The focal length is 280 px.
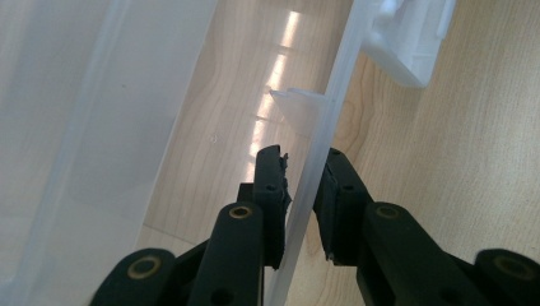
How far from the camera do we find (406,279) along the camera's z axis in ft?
0.163

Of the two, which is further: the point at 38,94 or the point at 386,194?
the point at 38,94

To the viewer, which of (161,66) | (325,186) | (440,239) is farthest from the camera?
(161,66)

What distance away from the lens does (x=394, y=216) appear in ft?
0.227

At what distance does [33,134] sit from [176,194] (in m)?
0.128

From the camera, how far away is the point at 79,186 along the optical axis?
0.207 metres

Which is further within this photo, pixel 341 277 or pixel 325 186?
pixel 341 277

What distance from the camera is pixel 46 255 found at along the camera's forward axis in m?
0.207

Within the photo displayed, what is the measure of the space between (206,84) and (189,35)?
0.137 feet

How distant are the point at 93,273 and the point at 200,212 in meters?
0.097

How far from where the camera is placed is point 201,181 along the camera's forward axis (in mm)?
189

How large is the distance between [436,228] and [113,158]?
0.222 meters

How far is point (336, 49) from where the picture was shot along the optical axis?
18.2 centimetres

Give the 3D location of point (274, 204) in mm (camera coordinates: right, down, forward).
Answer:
(1, 14, 78)

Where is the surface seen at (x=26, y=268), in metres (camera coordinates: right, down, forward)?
(-0.185, 0.087, 0.208)

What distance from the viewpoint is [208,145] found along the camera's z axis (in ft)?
0.624

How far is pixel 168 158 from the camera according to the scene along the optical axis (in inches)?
7.70

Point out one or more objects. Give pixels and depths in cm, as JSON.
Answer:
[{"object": "latch", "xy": [409, 38], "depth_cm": 11.1}]
